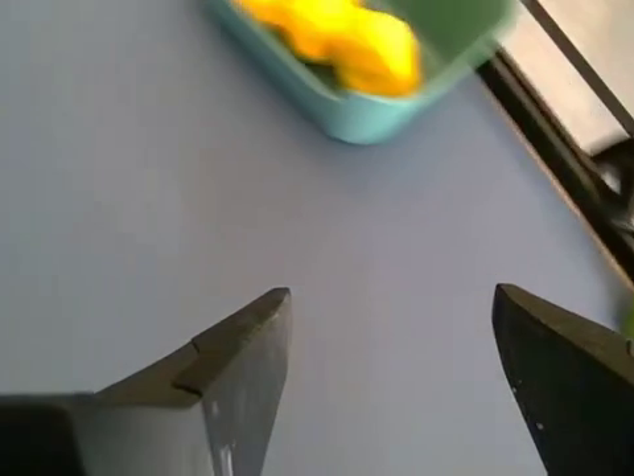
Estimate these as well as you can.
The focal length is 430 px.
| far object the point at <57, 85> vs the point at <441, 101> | The point at <441, 101>. |
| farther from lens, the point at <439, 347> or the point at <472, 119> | The point at <472, 119>. |
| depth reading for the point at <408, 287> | 0.285 m. |
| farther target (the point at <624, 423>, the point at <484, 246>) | The point at <484, 246>. |
